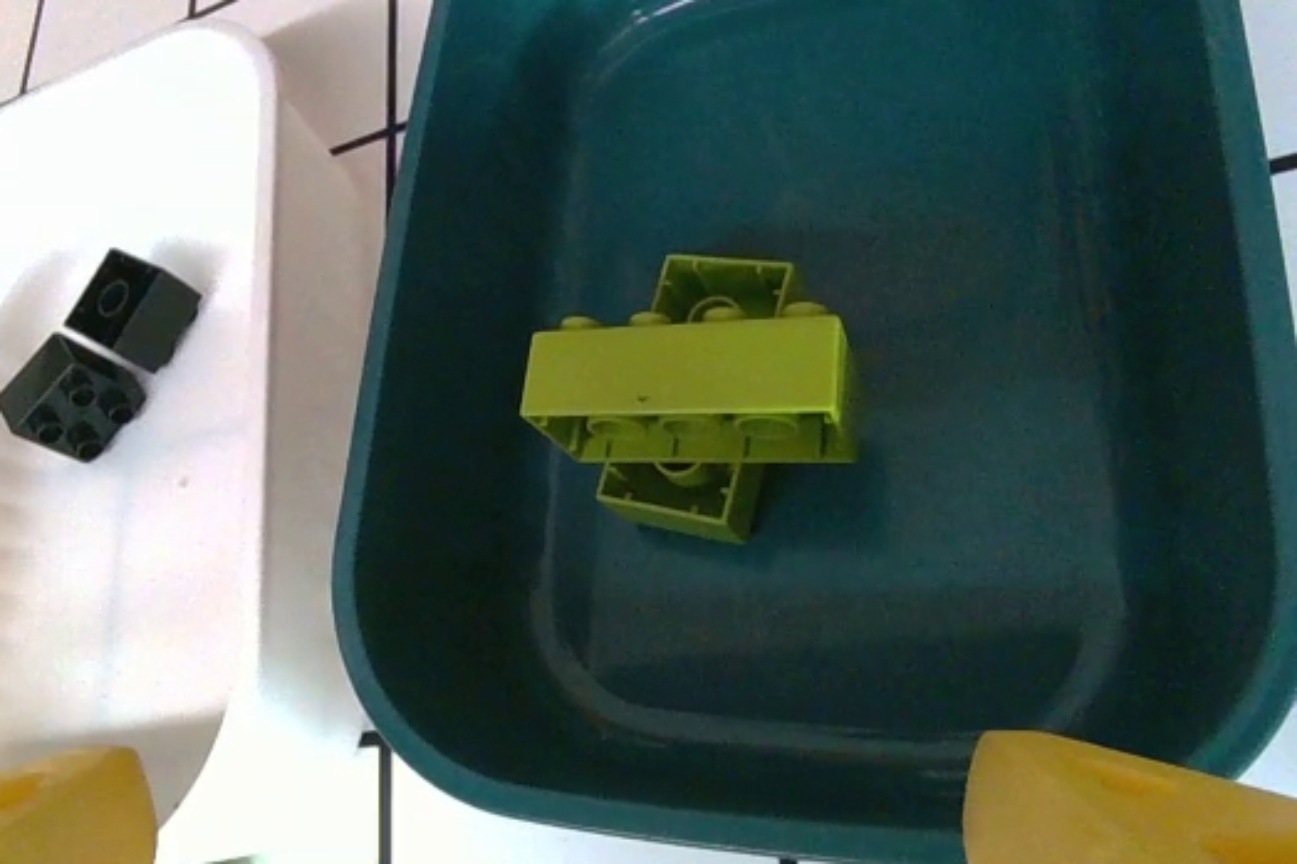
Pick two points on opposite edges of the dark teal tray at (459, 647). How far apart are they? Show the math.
True size ~ 16.3 cm
Opposite edges: (370, 351), (1295, 351)
Apparent size = 1295 - 370 = 925 px
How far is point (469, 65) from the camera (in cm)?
25.1
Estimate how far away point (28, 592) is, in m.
0.321
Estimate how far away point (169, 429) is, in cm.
32.4
